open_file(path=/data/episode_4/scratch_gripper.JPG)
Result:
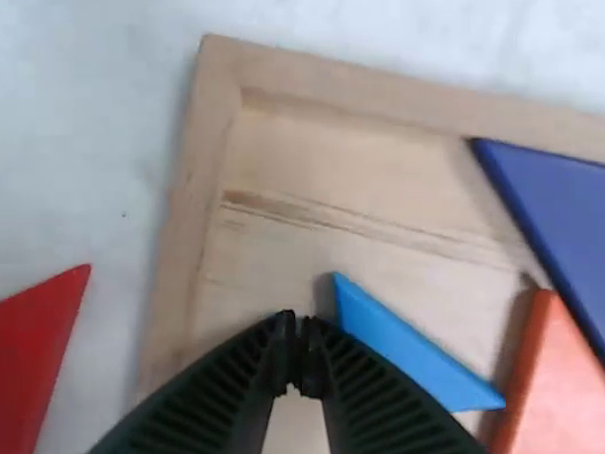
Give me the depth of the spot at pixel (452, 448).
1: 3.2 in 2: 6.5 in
1: 3.2 in
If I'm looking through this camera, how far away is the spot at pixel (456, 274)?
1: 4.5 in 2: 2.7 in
1: 4.5 in
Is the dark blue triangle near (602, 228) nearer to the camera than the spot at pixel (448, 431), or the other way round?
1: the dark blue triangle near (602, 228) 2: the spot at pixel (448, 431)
2: the spot at pixel (448, 431)
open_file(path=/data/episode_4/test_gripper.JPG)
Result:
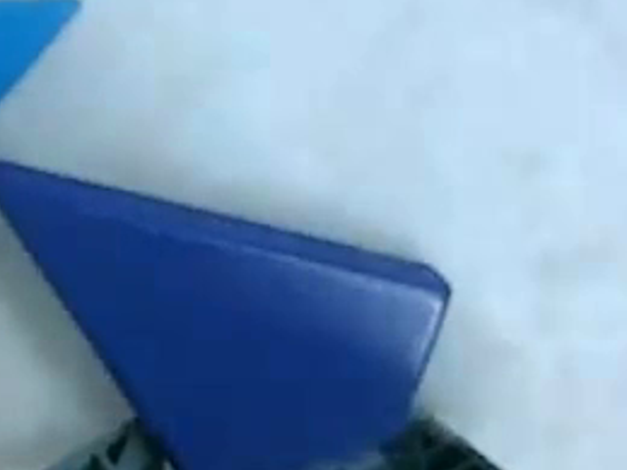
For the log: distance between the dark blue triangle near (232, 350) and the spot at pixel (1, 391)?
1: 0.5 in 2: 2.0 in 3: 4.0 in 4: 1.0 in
4: 1.0 in
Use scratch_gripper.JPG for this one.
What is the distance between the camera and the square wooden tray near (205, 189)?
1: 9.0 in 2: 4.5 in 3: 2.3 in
2: 4.5 in
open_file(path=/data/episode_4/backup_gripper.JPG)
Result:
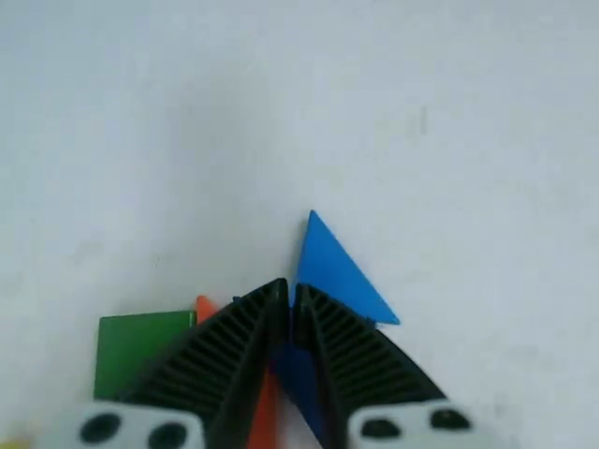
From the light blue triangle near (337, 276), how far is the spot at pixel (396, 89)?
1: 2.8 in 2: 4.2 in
1: 2.8 in
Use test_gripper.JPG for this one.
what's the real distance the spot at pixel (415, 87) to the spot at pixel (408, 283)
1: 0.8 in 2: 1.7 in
1: 0.8 in
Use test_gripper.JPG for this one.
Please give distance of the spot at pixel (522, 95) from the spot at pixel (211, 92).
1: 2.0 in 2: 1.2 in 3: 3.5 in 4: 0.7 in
2: 1.2 in
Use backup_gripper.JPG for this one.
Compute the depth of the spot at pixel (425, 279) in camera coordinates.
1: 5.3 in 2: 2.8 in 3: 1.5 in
1: 5.3 in
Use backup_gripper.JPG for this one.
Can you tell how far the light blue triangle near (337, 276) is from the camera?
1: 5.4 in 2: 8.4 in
1: 5.4 in
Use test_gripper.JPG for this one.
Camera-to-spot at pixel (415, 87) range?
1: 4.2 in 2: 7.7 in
1: 4.2 in
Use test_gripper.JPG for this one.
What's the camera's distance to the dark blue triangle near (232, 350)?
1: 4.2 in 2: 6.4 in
1: 4.2 in
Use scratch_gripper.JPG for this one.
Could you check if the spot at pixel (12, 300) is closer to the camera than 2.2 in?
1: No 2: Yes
1: No
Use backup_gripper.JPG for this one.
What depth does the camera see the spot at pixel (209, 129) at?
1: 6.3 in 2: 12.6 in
1: 6.3 in
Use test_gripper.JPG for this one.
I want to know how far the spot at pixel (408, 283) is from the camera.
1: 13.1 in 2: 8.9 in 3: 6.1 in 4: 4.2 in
4: 4.2 in
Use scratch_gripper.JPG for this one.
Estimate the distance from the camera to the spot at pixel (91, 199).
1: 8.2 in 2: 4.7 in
2: 4.7 in
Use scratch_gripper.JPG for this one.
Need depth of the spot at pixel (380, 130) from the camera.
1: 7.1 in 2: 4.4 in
2: 4.4 in
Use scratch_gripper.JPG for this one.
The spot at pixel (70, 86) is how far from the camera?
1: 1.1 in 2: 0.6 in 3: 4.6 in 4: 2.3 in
3: 4.6 in
